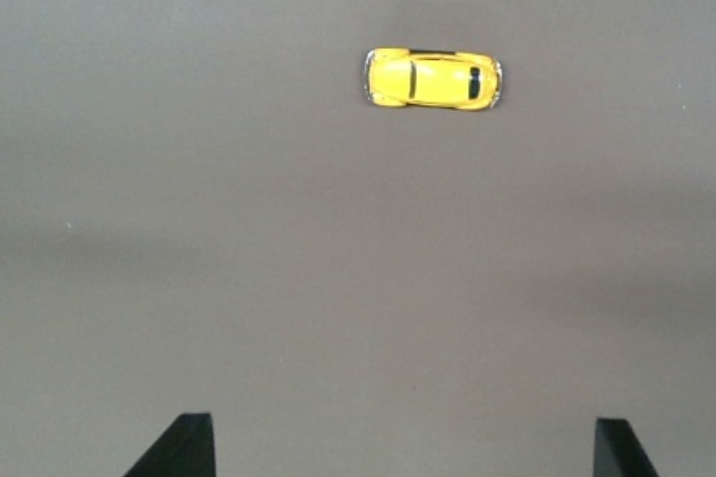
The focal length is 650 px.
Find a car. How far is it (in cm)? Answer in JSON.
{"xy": [432, 79], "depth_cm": 50.8}
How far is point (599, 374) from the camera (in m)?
0.600
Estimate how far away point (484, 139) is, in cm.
55.8
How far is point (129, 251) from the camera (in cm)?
57.8
